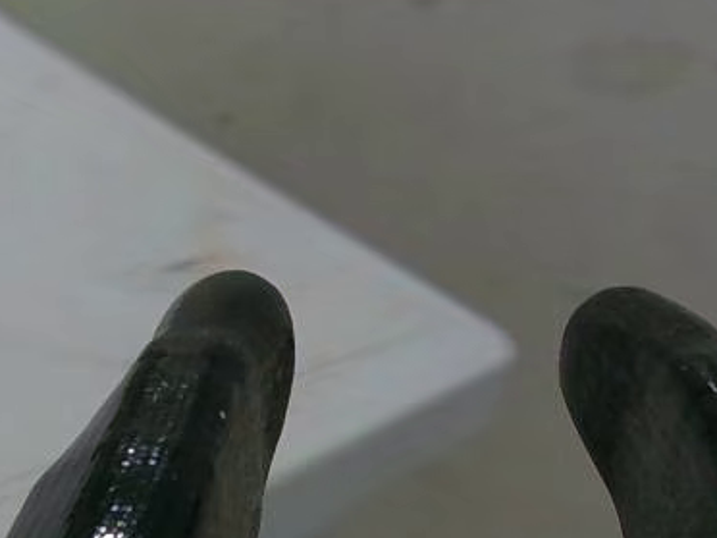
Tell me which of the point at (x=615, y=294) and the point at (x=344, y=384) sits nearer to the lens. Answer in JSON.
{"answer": "point at (x=615, y=294)"}

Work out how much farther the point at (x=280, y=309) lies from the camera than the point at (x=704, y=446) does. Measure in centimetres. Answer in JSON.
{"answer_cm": 3.2}

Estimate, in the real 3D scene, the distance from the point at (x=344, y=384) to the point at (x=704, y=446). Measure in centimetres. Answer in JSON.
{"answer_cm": 23.4}

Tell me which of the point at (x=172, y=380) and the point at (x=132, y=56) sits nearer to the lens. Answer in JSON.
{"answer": "point at (x=172, y=380)"}

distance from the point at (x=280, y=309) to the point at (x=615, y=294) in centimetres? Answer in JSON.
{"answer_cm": 4.3}

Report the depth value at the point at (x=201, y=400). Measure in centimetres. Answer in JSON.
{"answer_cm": 6.8}

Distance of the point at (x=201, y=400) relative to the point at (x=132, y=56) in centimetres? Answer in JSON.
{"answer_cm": 87.3}

